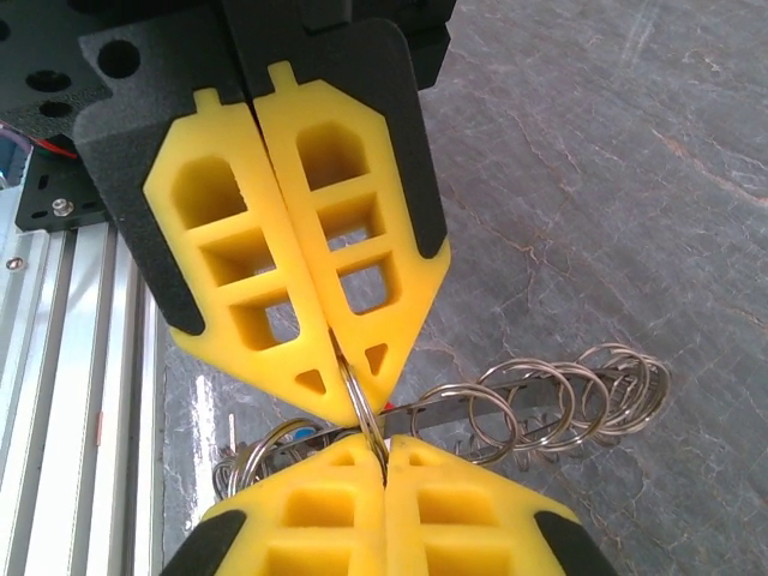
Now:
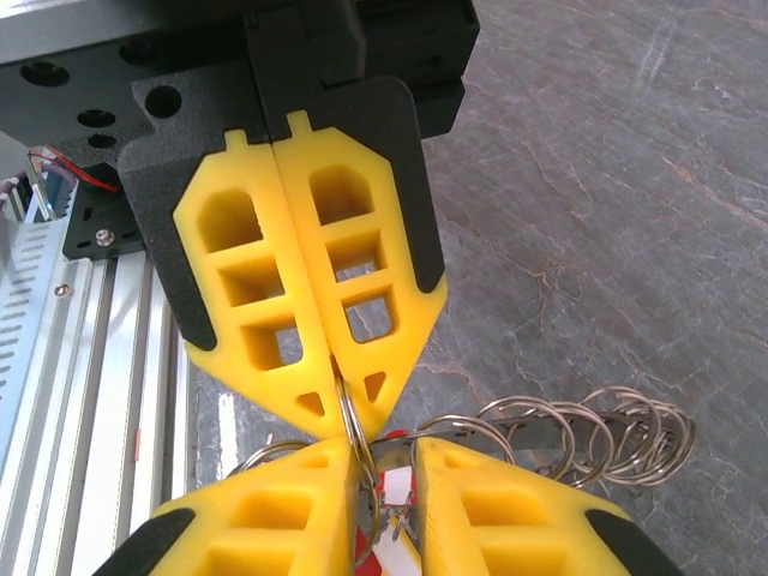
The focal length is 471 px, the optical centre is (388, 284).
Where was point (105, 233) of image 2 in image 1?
[62, 202]
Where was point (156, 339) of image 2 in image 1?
[120, 314]
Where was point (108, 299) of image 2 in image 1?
[67, 273]
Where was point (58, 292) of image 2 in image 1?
[10, 265]
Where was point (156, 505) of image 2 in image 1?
[121, 493]
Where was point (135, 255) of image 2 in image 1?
[96, 225]
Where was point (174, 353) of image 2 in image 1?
[140, 330]
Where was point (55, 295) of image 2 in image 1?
[8, 269]
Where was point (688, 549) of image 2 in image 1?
[678, 527]
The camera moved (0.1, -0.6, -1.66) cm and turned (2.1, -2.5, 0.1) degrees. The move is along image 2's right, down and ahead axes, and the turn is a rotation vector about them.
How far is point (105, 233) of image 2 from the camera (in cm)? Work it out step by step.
Match in image 1: (62, 202)
Lens distortion: small
With the camera's turn undone = (62, 202) rotated by (-2.1, 2.5, -0.1) degrees = (93, 222)
Parallax in x = 93 - 105 = -12 px
Pixels from centre = 93 - 388 = -295 px
Depth = (focal length × move right - pixels from centre × move ahead) / parallax = (471 × 0.1 - (-295) × (-1.66)) / (-12) = (47.1 - 489.7) / (-12) = -442.6 / (-12) = 36.9 cm
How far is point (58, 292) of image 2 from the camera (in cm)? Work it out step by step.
Match in image 1: (10, 265)
Lens distortion: small
With the camera's turn undone = (10, 265) rotated by (-2.1, 2.5, -0.1) degrees = (43, 283)
Parallax in x = 43 - 58 = -15 px
Pixels from centre = 43 - 388 = -345 px
Depth = (focal length × move right - pixels from centre × move ahead) / parallax = (471 × 0.1 - (-345) × (-1.66)) / (-15) = (47.1 - 572.7) / (-15) = -525.6 / (-15) = 35.0 cm
